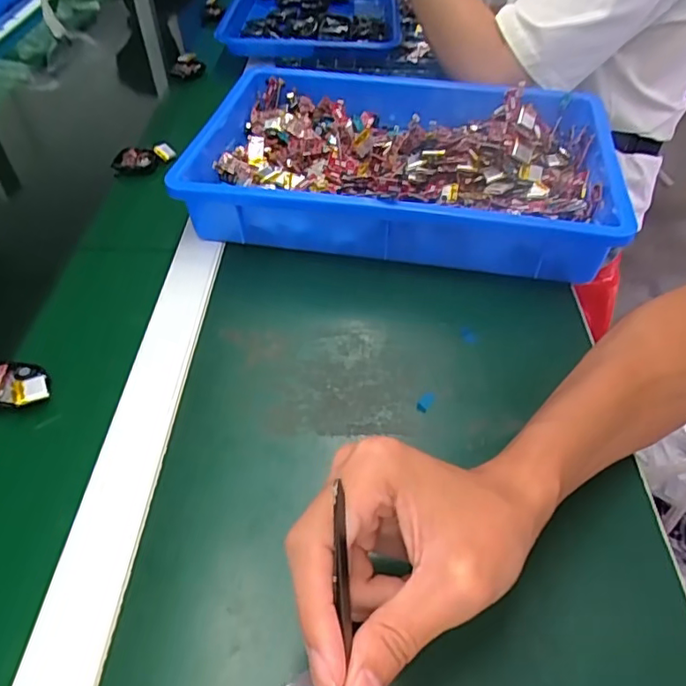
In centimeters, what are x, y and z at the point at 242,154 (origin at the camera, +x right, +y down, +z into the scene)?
(-10.1, -18.9, 56.5)

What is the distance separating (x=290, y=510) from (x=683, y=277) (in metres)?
1.595

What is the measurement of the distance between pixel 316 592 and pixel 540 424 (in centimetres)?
15.2

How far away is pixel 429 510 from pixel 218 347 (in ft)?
0.786

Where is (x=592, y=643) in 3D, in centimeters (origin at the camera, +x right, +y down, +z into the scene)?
(12.5, 15.0, 28.1)

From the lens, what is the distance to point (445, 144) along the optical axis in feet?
1.786

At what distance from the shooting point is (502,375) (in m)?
0.408

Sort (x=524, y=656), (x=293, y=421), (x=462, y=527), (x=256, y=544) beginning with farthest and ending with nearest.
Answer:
(x=293, y=421), (x=256, y=544), (x=524, y=656), (x=462, y=527)

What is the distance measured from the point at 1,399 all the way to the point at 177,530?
0.535 feet

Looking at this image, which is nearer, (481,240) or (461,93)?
(481,240)

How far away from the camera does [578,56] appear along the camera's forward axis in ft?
2.090

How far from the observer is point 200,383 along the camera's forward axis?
0.398 metres

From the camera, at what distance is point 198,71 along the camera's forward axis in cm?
74.7

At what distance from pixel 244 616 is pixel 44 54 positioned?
1.232 meters

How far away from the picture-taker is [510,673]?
0.890ft

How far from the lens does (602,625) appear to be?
0.288 metres

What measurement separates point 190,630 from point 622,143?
31.57 inches

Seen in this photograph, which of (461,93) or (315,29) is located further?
(315,29)

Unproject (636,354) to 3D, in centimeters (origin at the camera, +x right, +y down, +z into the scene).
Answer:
(17.6, 0.7, 33.8)

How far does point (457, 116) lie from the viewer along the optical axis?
2.098ft

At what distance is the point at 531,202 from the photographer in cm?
50.2

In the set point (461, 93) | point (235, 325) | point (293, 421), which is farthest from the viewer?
point (461, 93)

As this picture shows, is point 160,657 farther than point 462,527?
Yes
